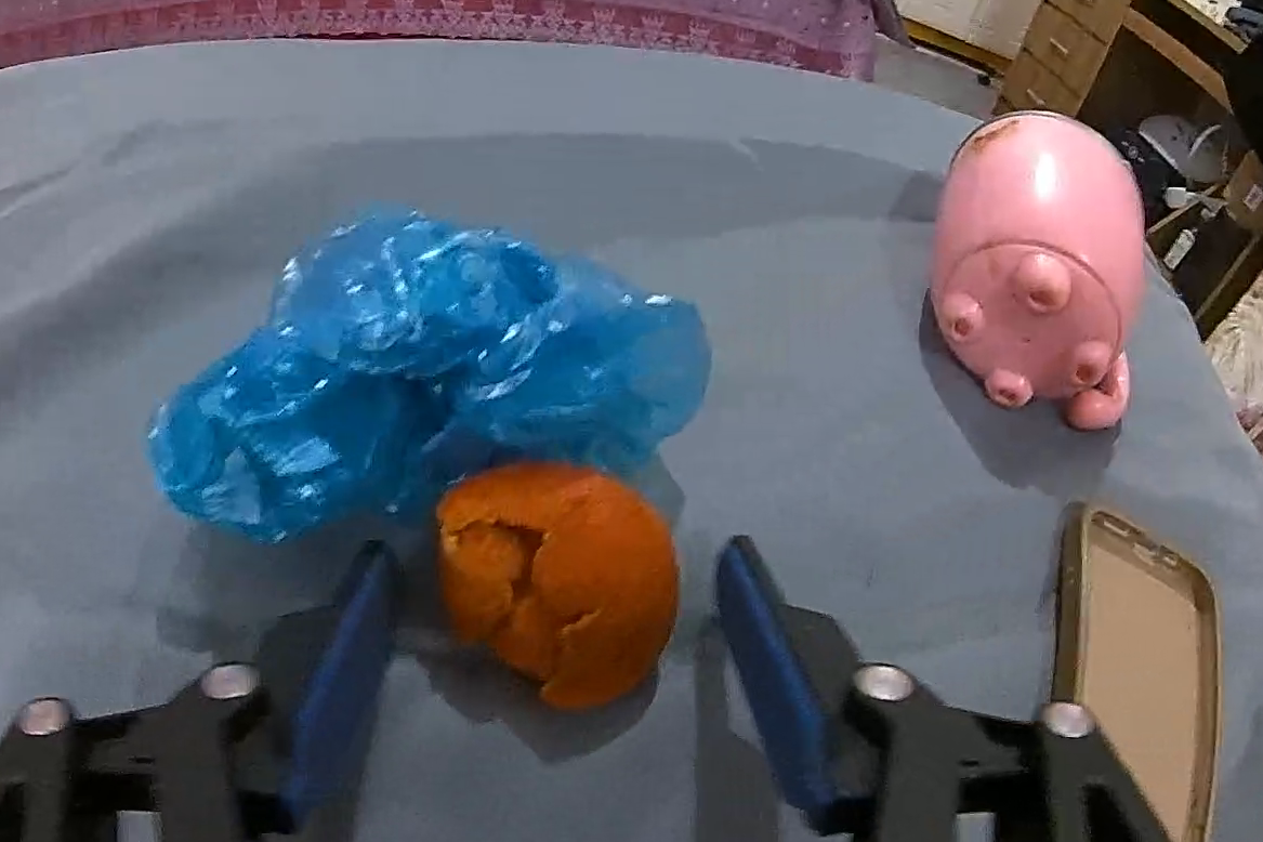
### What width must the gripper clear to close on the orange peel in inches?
1.6

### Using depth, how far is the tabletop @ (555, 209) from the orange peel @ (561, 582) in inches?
4.7

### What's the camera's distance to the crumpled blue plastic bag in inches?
4.3

